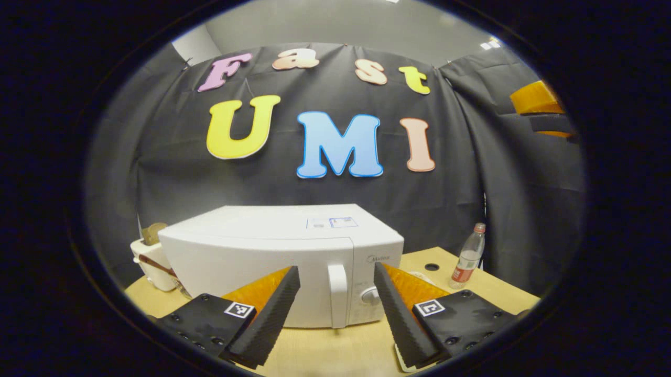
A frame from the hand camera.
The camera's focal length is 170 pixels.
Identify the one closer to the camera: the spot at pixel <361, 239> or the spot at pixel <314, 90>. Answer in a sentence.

Of the spot at pixel <361, 239> and the spot at pixel <314, 90>, the one in front from the camera's view is the spot at pixel <361, 239>.

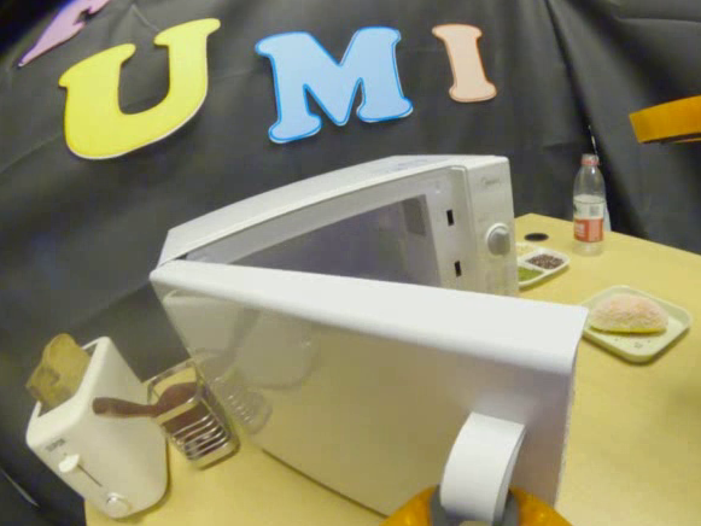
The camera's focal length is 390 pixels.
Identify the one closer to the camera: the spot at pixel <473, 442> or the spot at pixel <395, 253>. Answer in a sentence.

Of the spot at pixel <473, 442> and the spot at pixel <395, 253>, the one in front from the camera's view is the spot at pixel <473, 442>.

